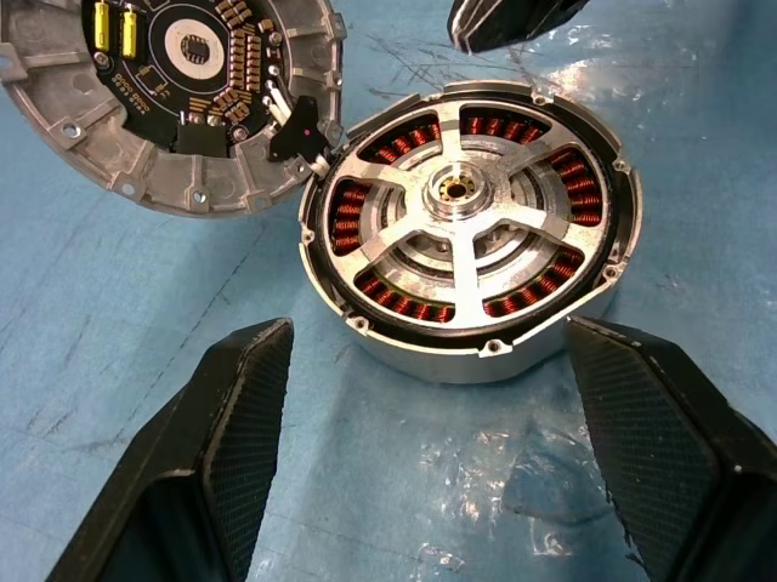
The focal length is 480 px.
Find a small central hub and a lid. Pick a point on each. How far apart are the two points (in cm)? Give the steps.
Small central hub: pixel (457, 193), depth: about 14.2 cm
Lid: pixel (192, 106), depth: about 13.2 cm
Gap across the image: about 7.8 cm
Depth gap = 14.2 - 13.2 = 1.0 cm
Distance = sqrt(gap across the image^2 + depth gap^2) = sqrt(7.8^2 + 1.0^2) = 7.9 cm
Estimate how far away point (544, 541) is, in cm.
12.1
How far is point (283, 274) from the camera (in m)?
0.18
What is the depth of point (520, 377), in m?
0.14
